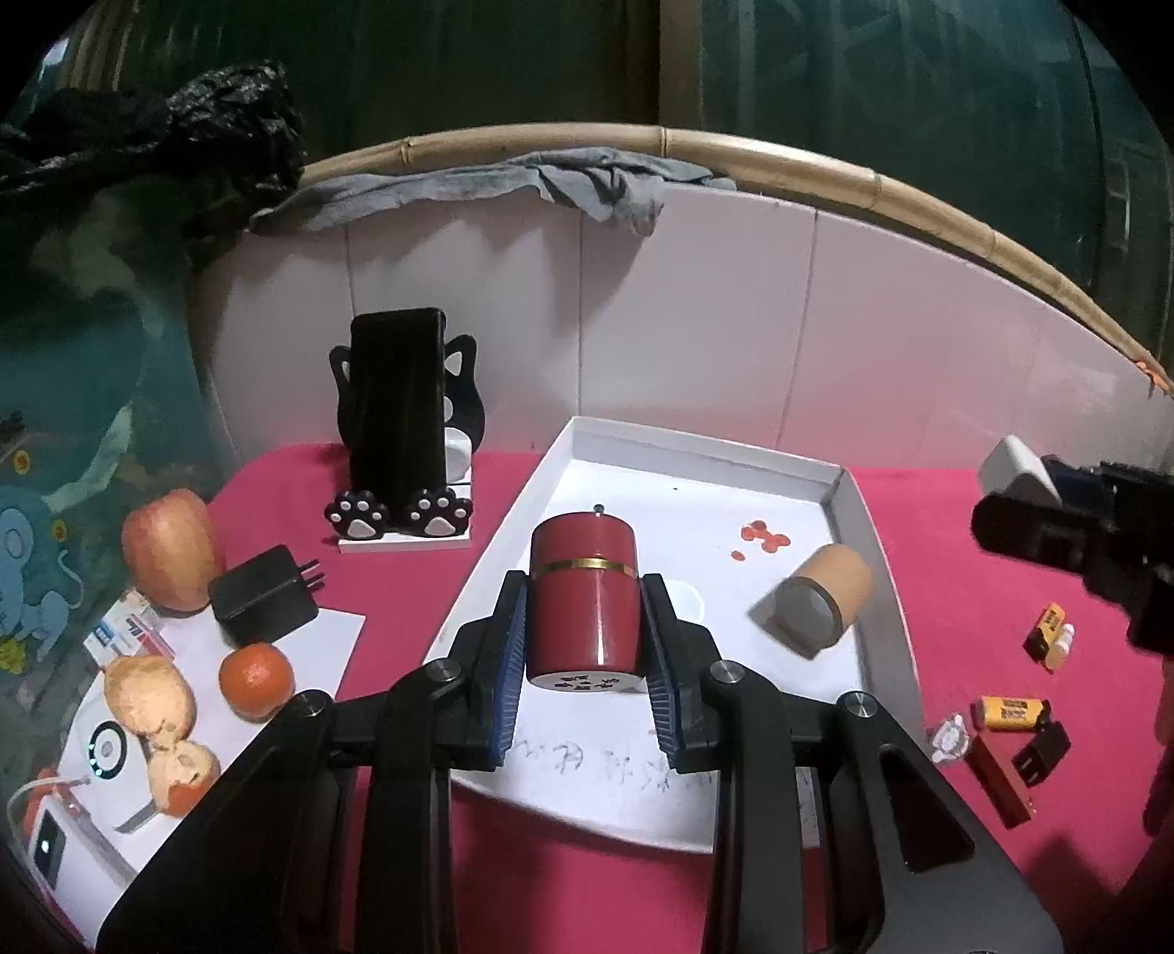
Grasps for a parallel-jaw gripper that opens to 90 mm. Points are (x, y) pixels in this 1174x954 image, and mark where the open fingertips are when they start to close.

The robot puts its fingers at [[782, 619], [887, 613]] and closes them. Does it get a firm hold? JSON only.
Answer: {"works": false, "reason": "blocked"}

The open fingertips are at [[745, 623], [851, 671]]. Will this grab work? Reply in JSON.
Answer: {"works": false, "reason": "misses"}

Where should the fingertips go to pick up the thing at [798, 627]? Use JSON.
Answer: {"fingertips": [[776, 565], [870, 644]]}

